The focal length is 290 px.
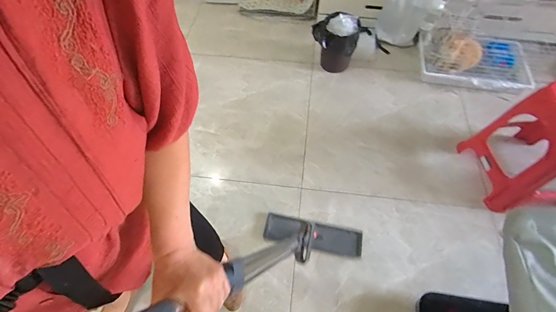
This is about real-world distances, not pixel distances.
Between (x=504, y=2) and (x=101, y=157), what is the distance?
1982 millimetres

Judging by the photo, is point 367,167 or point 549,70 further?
point 549,70

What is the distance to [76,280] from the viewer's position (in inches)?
12.08

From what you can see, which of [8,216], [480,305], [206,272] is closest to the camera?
[8,216]

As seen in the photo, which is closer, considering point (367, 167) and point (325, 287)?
point (325, 287)

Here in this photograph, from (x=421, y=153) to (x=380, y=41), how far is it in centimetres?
73.3

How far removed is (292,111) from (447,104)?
2.574 ft

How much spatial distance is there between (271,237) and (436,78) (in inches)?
46.39

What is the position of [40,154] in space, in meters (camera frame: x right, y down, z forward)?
(-0.152, -0.001, 0.184)

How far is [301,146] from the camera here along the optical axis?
1343 millimetres

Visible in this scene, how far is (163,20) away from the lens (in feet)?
0.765

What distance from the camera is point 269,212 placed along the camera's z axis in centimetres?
118.2

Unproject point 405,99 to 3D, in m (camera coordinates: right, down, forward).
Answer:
(0.651, -0.291, 1.470)

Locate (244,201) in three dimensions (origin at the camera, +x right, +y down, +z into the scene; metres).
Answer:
(-0.142, 0.192, 1.221)

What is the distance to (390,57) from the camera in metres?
1.611

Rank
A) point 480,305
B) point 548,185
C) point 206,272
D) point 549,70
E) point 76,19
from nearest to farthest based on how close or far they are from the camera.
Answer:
point 76,19 < point 206,272 < point 480,305 < point 548,185 < point 549,70

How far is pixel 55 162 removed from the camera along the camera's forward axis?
0.632 ft

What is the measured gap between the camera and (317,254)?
111.9 cm

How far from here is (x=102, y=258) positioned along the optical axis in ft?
1.156

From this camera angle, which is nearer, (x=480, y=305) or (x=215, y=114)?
(x=480, y=305)

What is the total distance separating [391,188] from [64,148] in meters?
1.228

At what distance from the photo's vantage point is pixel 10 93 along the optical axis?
15.9 cm

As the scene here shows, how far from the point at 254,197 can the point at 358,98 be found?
0.744 m
